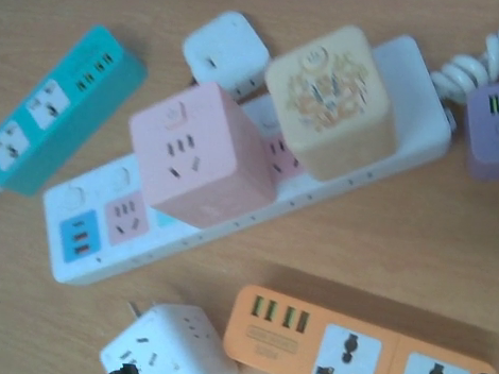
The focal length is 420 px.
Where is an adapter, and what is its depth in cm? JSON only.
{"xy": [98, 73], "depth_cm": 33.3}
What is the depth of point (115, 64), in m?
0.33
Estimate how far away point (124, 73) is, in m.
0.34
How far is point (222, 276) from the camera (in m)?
0.30
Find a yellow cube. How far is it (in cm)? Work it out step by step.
Position in the image: (327, 87)
Edge pixels: (309, 43), (356, 169)
Apparent span = √((356 - 309)² + (169 - 43)²) = 134 px
True span ≈ 7.3 cm
Distance from the camera = focal length × true span / apparent span = 420 × 7.3 / 134 = 22.9 cm
